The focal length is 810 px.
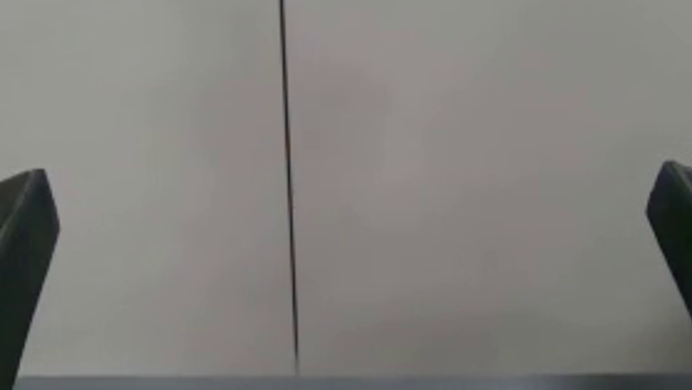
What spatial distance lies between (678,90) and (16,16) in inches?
17.80

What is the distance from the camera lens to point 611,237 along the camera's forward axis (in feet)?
2.222

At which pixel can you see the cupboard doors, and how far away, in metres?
(502, 68), 0.564 metres

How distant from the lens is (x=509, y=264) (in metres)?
0.694

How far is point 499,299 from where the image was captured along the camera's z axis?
0.723 meters

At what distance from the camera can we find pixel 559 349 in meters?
0.775

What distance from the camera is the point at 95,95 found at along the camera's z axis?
56.0 centimetres

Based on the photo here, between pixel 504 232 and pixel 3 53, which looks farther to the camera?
pixel 504 232

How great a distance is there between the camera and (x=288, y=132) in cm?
59.1

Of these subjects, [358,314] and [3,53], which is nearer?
[3,53]

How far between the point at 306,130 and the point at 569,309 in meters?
0.311

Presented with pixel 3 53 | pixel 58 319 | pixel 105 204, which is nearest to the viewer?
pixel 3 53

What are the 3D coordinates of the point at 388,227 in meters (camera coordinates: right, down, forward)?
(0.033, 0.027, 0.659)

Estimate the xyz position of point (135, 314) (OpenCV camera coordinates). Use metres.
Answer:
(-0.191, 0.108, 0.715)

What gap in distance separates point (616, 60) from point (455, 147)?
0.409 ft

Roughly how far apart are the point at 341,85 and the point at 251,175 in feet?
0.340

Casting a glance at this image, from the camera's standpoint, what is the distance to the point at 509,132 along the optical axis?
0.600 meters

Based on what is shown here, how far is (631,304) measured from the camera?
28.87 inches
